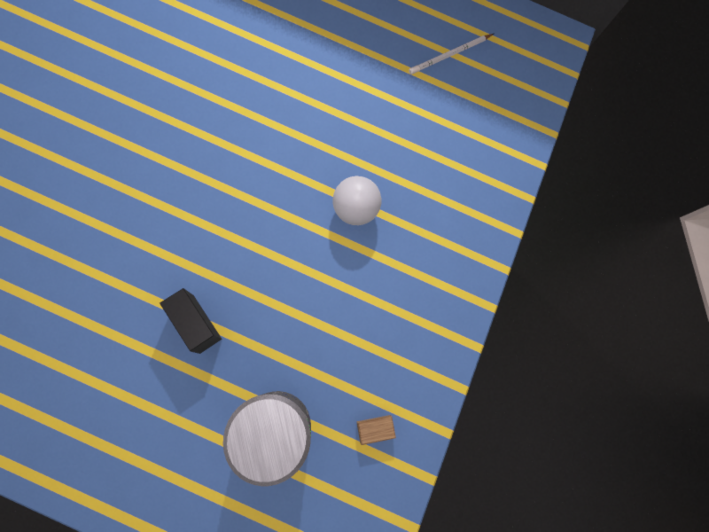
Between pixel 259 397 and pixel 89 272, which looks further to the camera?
pixel 89 272

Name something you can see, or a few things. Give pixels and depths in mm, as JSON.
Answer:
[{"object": "block", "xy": [376, 429], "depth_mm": 486}, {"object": "box", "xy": [190, 321], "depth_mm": 467}, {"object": "ball", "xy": [356, 200], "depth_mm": 505}, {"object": "can", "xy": [268, 438], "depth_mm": 387}]

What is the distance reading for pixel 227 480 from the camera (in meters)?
0.476

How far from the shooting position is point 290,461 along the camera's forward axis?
0.384 m

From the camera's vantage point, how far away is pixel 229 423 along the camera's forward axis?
15.30 inches

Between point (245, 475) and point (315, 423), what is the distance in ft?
0.421

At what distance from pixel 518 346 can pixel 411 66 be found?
37.25 inches

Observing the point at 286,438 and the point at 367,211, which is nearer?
the point at 286,438

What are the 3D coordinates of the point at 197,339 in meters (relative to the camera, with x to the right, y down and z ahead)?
(-0.159, 0.074, 0.464)

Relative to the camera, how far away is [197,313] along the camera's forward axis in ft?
1.541

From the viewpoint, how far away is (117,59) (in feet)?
1.902

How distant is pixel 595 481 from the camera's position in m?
1.248

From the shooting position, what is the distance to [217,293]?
522 mm

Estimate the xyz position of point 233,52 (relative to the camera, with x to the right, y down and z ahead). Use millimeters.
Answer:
(-158, -278, 597)

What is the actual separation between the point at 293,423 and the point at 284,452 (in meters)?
0.024

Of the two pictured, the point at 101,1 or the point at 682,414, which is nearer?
the point at 101,1

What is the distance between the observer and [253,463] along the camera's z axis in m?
0.382

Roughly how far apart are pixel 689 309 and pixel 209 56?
150.3 cm
